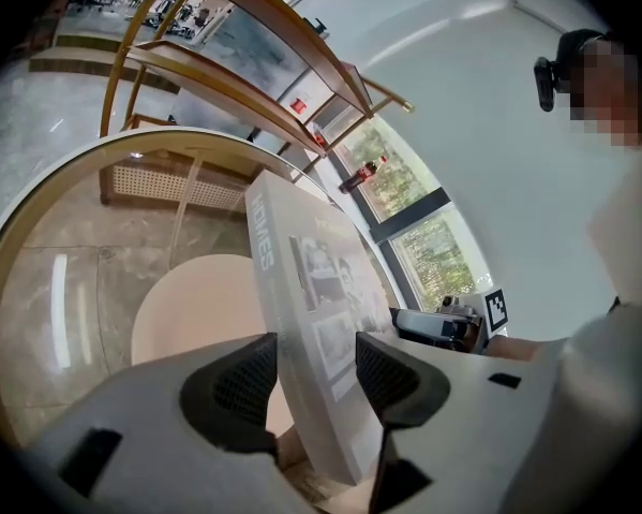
**I need to know which of the surface at <414, 160> and the surface at <255, 121> is farther from the camera.
A. the surface at <414, 160>
B. the surface at <255, 121>**
A

**As seen in the photo, which lies farther from the camera: the surface at <408, 324> or the surface at <262, 231>?
A. the surface at <408, 324>
B. the surface at <262, 231>**
A

**Now find how far the surface at <414, 160> is from the surface at <397, 232>.
A. 23 centimeters
B. 128 centimeters
C. 40 centimeters
D. 72 centimeters**
C

**How far off is the surface at <404, 220> from the surface at <434, 325>?
A. 57 centimeters
B. 30 centimeters
C. 108 centimeters
D. 16 centimeters**
A

**Looking at this photo, what's the depth of the surface at <404, 220>?
A. 64 centimeters
B. 123 centimeters**
A

**Estimate how far from the lens the surface at <434, 325> is.
A. 9 centimeters
B. 5 centimeters
C. 17 centimeters
D. 3 centimeters**
C

**I want to know how far the surface at <397, 232> is from the camera.
A. 67 centimeters
B. 139 centimeters
C. 32 centimeters**
A

